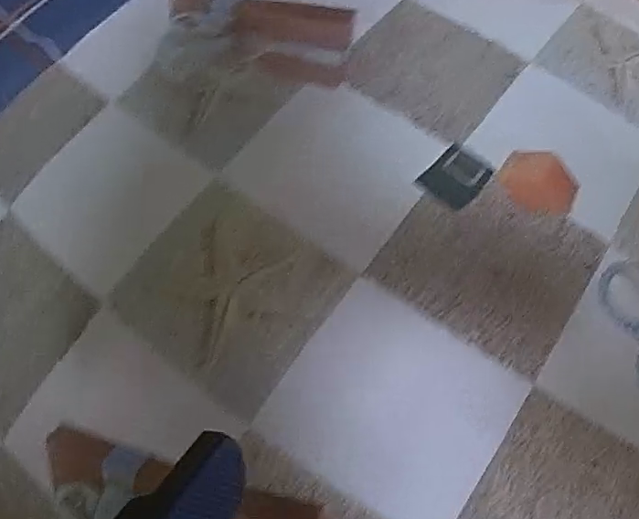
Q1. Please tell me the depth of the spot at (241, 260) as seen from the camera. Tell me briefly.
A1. Maybe 0.189 m.

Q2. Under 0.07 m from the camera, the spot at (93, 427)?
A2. Nope

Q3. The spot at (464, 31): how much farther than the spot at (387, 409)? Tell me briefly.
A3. About 0.066 m.

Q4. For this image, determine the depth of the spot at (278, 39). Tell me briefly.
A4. The camera is 0.233 m from the spot at (278, 39).

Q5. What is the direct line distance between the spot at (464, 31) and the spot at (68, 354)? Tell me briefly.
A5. Approximately 0.207 m.

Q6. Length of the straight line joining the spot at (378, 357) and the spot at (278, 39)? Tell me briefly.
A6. Approximately 0.145 m.

